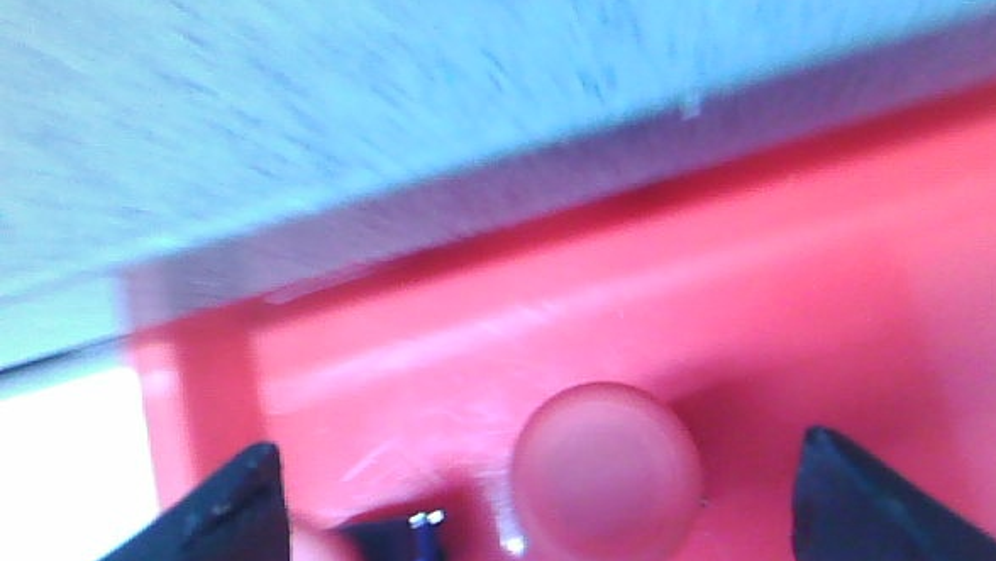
hmm, the red button at (607, 475)... left of my hand or right?
A: left B: right
=> B
How much space is there between your fingertips and the red tray at (849, 292)?
A: 15.2 cm B: 8.4 cm C: 27.5 cm
=> A
Depth of the red button at (607, 475) from the viewer?
A: 10.4 cm B: 16.4 cm
=> B
